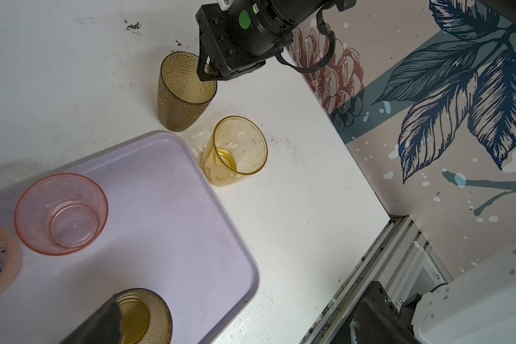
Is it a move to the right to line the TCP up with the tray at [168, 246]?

No.

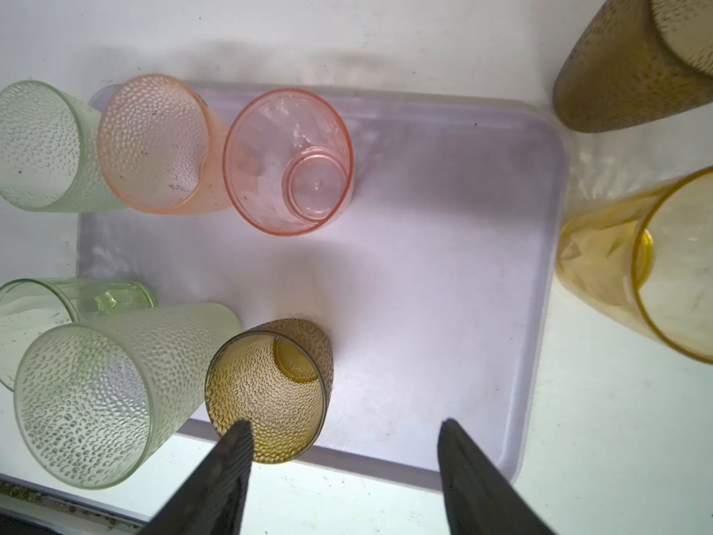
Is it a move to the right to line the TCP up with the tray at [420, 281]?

Yes.

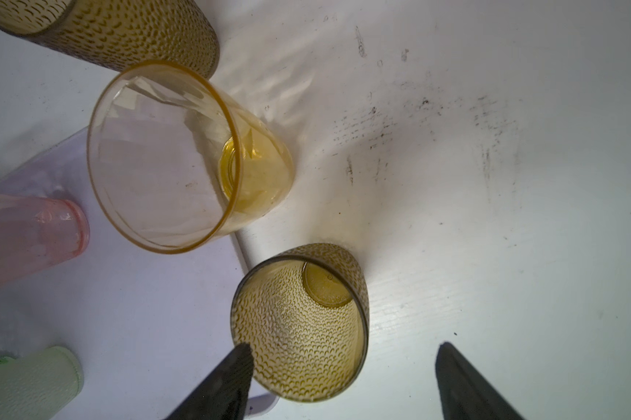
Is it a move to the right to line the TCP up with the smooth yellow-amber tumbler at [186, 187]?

No.

